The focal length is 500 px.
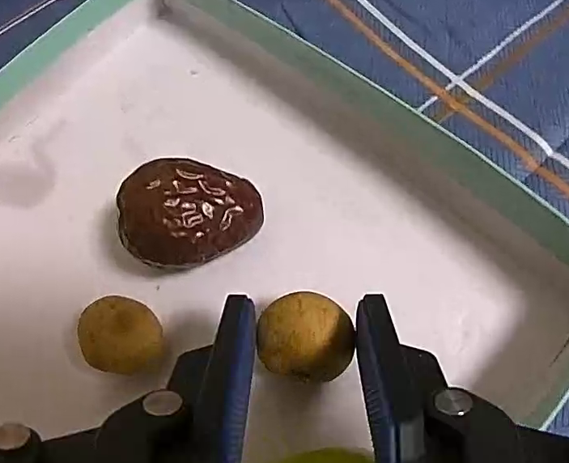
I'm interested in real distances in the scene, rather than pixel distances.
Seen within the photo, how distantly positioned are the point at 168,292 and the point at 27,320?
2.31 inches

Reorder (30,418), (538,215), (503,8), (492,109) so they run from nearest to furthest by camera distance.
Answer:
(538,215), (30,418), (492,109), (503,8)

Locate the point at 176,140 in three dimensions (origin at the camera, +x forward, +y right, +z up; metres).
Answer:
(0.188, -0.042, 0.035)

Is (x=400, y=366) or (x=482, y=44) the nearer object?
(x=400, y=366)

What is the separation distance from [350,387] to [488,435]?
69 mm

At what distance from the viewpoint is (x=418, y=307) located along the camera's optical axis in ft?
0.474

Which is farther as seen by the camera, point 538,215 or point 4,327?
point 4,327

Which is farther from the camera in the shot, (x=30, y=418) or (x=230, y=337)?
(x=30, y=418)

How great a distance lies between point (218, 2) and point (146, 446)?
169 mm

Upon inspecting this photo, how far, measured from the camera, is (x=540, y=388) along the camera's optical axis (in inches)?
4.84

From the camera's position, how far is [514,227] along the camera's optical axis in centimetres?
13.6

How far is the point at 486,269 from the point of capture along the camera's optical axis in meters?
0.145

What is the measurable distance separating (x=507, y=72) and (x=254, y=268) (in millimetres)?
127

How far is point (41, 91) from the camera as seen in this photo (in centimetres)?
20.7

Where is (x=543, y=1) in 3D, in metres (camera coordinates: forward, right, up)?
(0.194, 0.124, 0.107)

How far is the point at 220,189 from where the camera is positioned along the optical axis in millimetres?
147

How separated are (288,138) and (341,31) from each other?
0.201 ft

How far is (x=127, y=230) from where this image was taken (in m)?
0.147

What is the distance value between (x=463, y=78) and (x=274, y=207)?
0.092m

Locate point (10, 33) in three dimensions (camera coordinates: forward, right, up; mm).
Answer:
(259, -173, 119)

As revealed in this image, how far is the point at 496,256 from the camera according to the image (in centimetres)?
14.6

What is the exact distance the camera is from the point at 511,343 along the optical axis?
13.5cm

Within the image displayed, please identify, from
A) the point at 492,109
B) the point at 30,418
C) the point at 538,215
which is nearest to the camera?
the point at 538,215
